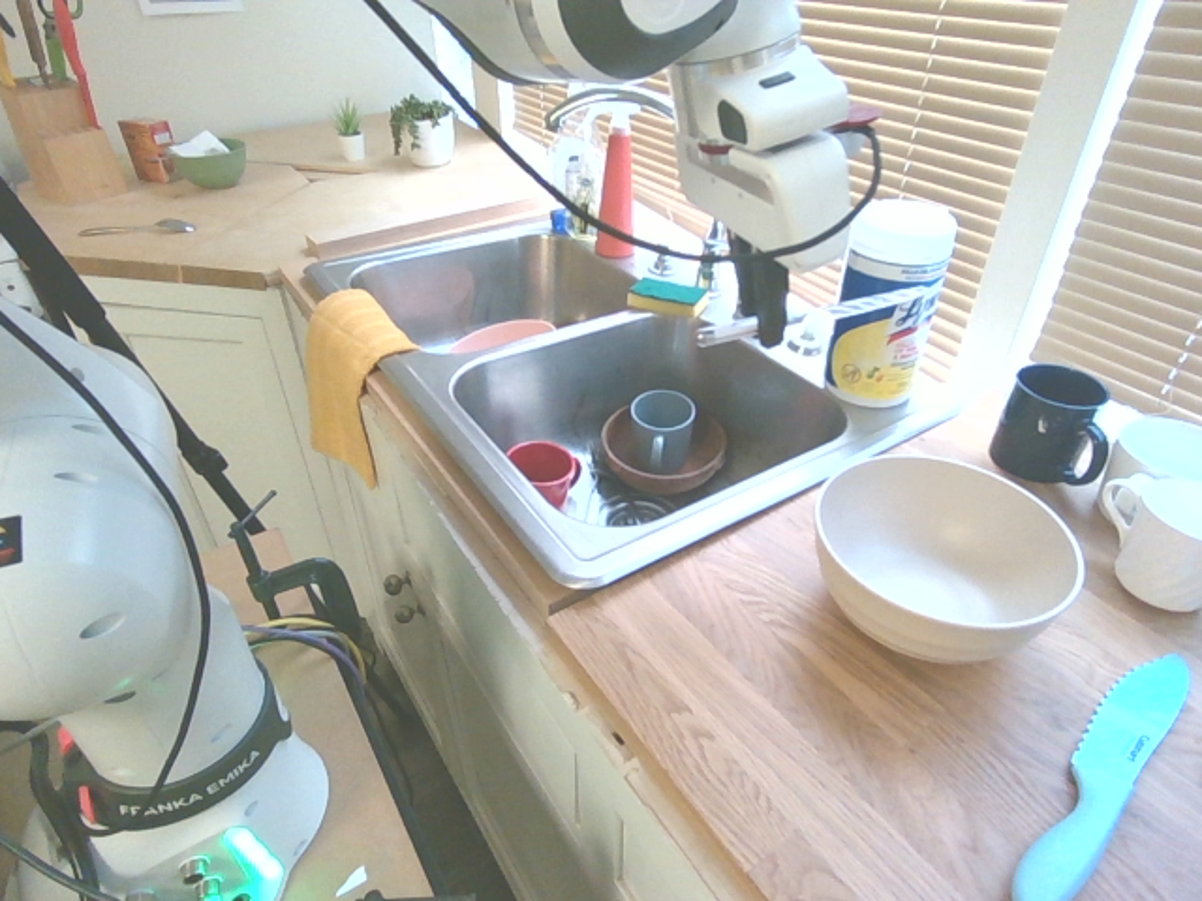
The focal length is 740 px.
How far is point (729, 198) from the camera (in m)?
0.53
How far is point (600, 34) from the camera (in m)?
0.38
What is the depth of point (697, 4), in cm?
39.1
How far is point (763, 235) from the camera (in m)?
0.50
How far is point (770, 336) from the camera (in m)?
0.59
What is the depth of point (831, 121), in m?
0.43
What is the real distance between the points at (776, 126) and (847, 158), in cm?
5.0
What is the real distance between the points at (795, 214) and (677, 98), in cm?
11.9
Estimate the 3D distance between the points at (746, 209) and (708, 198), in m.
0.07
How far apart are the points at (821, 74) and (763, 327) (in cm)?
18.9
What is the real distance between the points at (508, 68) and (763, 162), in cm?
17.6
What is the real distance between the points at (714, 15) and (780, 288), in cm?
20.9
